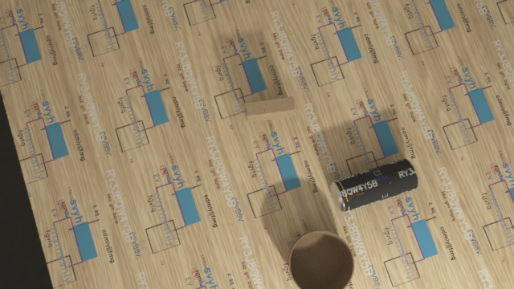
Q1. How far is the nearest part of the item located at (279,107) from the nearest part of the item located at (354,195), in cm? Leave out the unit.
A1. 13.0

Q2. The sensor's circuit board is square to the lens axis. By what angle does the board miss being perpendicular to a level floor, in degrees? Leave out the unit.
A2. 83

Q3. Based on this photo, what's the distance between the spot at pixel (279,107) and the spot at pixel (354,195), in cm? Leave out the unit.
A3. 18.4

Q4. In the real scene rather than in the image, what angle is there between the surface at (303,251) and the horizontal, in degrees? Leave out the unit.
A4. 0

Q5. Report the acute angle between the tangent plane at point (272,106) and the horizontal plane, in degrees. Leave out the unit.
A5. 0

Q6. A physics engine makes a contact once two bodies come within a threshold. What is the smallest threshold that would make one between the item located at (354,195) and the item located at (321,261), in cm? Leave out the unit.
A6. 3.7

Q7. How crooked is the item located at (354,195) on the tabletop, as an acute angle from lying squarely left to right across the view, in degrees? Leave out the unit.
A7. 18

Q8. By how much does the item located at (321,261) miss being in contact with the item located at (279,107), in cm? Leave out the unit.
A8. 19.4

